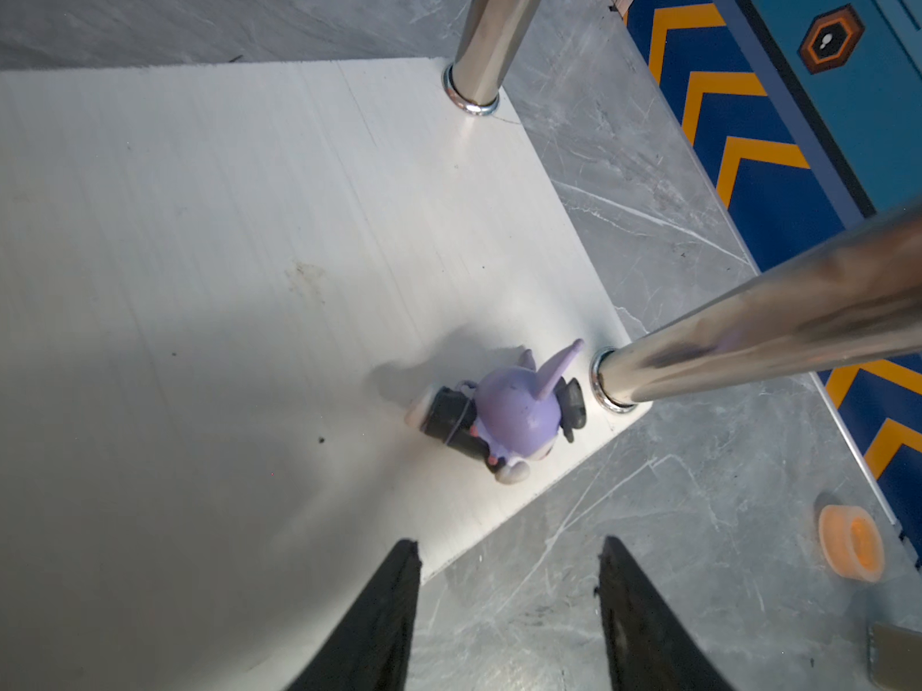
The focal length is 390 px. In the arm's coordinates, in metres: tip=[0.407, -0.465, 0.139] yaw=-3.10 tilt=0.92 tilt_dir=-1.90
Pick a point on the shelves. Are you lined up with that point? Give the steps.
Shelves: at (210, 239)
Where the gripper would land if lowered vertically: (450, 539)
Offset right in the image: about -0.091 m
Offset up in the image: about 0.091 m
Image right, in the arm's axes = (cos(yaw), sin(yaw)) = (cos(-3.10), sin(-3.10)) = (-0.999, -0.042)
Image up, in the arm's axes = (-sin(yaw), cos(yaw)) = (0.042, -0.999)
Move = offset right * image right + offset up * image up = -0.091 * (-0.999, -0.042) + 0.091 * (0.042, -0.999) = (0.095, -0.087) m
New position = tip + move = (0.407, -0.465) + (0.095, -0.087) = (0.502, -0.552) m
Distance to move = sqrt(0.095^2 + (-0.087)^2) = 0.129 m
Lined up (within 0.02 m)? 0.129 >= 0.02, so no
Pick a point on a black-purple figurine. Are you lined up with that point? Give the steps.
Black-purple figurine: at (516, 413)
Where the gripper would land if lowered vertically: (450, 539)
Offset right in the image: about 0.010 m
Offset up in the image: about 0.037 m
Image right, in the arm's axes = (cos(yaw), sin(yaw)) = (cos(-3.10), sin(-3.10)) = (-0.999, -0.042)
Image up, in the arm's axes = (-sin(yaw), cos(yaw)) = (0.042, -0.999)
Move = offset right * image right + offset up * image up = 0.010 * (-0.999, -0.042) + 0.037 * (0.042, -0.999) = (-0.008, -0.037) m
New position = tip + move = (0.407, -0.465) + (-0.008, -0.037) = (0.399, -0.502) m
Distance to move = sqrt((-0.008)^2 + (-0.037)^2) = 0.038 m
Lined up (within 0.02 m)? 0.038 >= 0.02, so no
